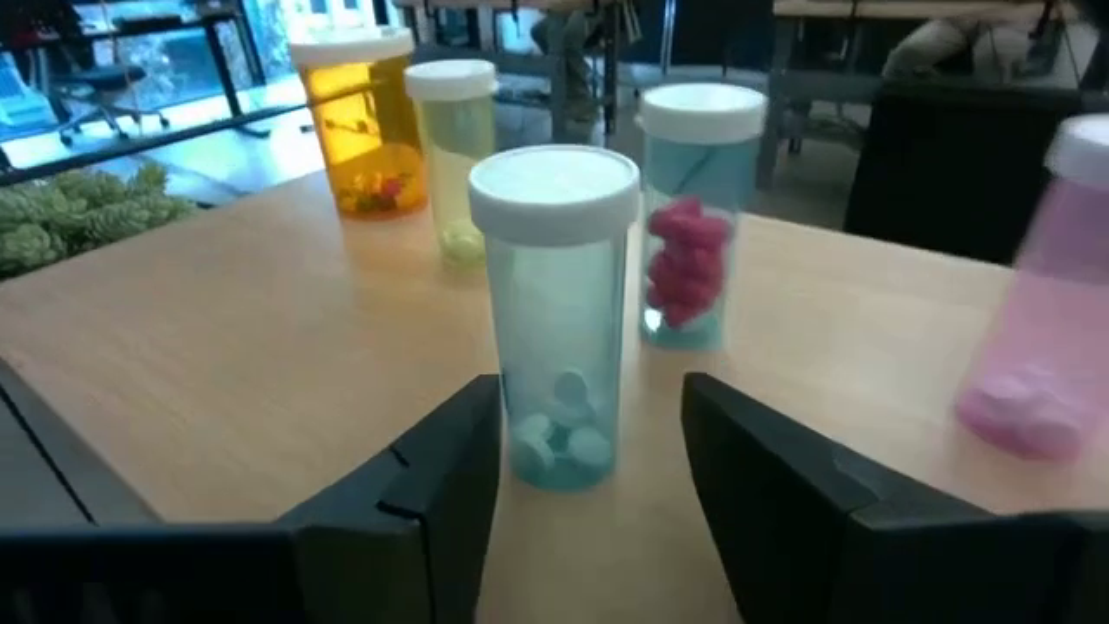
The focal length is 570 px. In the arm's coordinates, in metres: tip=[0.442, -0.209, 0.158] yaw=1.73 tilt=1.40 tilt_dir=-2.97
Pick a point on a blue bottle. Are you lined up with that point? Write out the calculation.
Blue bottle: at (551, 191)
Where the gripper would land, going straight down: (606, 406)
Gap right in the picture: about -0.008 m
Gap up in the picture: about -0.007 m (as if seen from straight overhead; perspective puts the point's pixel above the landing spot)
Picture right, in the arm's axes = (cos(yaw), sin(yaw)) = (cos(1.73), sin(1.73)) = (-0.159, 0.987)
Picture up, in the arm's axes = (-sin(yaw), cos(yaw)) = (-0.987, -0.159)
Move = gap right * picture right + gap up * picture up = -0.008 * (-0.159, 0.987) + (-0.007) * (-0.987, -0.159) = (0.008, -0.007) m
Goal = tip + move = (0.442, -0.209) + (0.008, -0.007) = (0.450, -0.216) m
Distance to move = sqrt(0.008^2 + (-0.007)^2) = 0.011 m
Lined up (within 0.02 m)? 0.011 < 0.02, so yes
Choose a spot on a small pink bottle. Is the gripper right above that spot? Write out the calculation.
Small pink bottle: at (1033, 396)
Where the gripper would land, going straight down: (606, 406)
Gap right in the picture: about 0.084 m
Gap up in the picture: about 0.002 m
Picture right, in the arm's axes = (cos(yaw), sin(yaw)) = (cos(1.73), sin(1.73)) = (-0.159, 0.987)
Picture up, in the arm's axes = (-sin(yaw), cos(yaw)) = (-0.987, -0.159)
Move = gap right * picture right + gap up * picture up = 0.084 * (-0.159, 0.987) + 0.002 * (-0.987, -0.159) = (-0.015, 0.083) m
Goal = tip + move = (0.442, -0.209) + (-0.015, 0.083) = (0.427, -0.126) m
Distance to move = sqrt((-0.015)^2 + 0.083^2) = 0.084 m
Lined up (within 0.02 m)? 0.084 >= 0.02, so no
